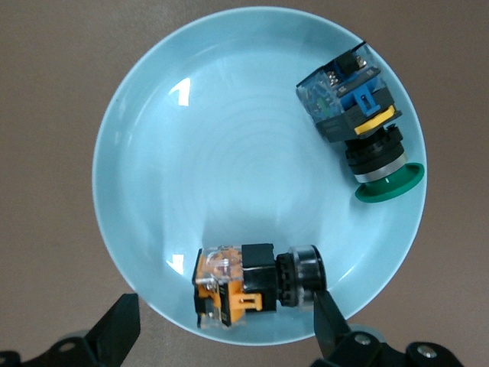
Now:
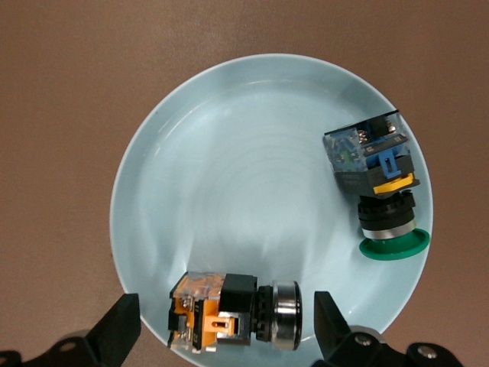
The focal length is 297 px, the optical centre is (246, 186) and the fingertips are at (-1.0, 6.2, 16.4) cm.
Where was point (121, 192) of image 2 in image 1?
[102, 188]
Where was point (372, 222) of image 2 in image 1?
[361, 165]
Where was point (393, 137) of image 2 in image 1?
[365, 71]
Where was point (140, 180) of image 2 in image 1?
[119, 172]
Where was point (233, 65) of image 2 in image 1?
[184, 33]
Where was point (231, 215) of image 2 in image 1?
[220, 189]
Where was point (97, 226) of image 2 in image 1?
[90, 228]
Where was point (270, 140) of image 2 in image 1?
[243, 104]
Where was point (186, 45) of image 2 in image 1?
[134, 24]
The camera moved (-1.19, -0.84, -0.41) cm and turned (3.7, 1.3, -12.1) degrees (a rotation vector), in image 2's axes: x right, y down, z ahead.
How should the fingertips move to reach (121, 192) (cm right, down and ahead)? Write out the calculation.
Same point in image 1: (102, 188)
Lens distortion: small
Corrected for the turn = (102, 188) rotated by (-3.7, -1.3, 12.1) degrees = (95, 176)
Shift in x = 95 − 121 = -26 px
Pixels from centre = 95 − 246 = -151 px
Depth = (focal length × move right − pixels from centre × move ahead) ÷ shift = (297 × (-1.19) − (-151) × (-0.41)) ÷ (-26) = (-353.43 − 61.91) ÷ (-26) = -415.34 ÷ (-26) = 16.0 cm
Right of the camera = (x − centre x) × depth ÷ focal length = (121 − 246) × 16.0 ÷ 297 = -6.7 cm
Down from the camera = (y − centre y) × depth ÷ focal length = (192 − 186) × 16.0 ÷ 297 = 0.3 cm
From the fingertips = (right, down, depth) − fingertips = (-6.7, 0.3, 16.0) − (-1.0, 6.2, 16.4) = (-5.7, -5.9, -0.4) cm
Between the fingers? no
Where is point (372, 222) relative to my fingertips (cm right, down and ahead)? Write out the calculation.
Same point in image 1: (361, 165)
Lens distortion: small
Corrected for the turn = (361, 165) rotated by (-3.7, -1.3, 12.1) degrees = (353, 208)
Shift in x = 353 − 372 = -19 px
Pixels from centre = 353 − 246 = 107 px
Depth = (focal length × move right − pixels from centre × move ahead) ÷ shift = (297 × (-1.19) − 107 × (-0.41)) ÷ (-19) = (-353.43 − (-43.87)) ÷ (-19) = -309.56 ÷ (-19) = 16.3 cm
Right of the camera = (x − centre x) × depth ÷ focal length = (372 − 246) × 16.3 ÷ 297 = 6.9 cm
Down from the camera = (y − centre y) × depth ÷ focal length = (222 − 186) × 16.3 ÷ 297 = 2.0 cm
From the fingertips = (right, down, depth) − fingertips = (6.9, 2.0, 16.3) − (-1.0, 6.2, 16.4) = (7.9, -4.2, -0.1) cm
Between the fingers? no
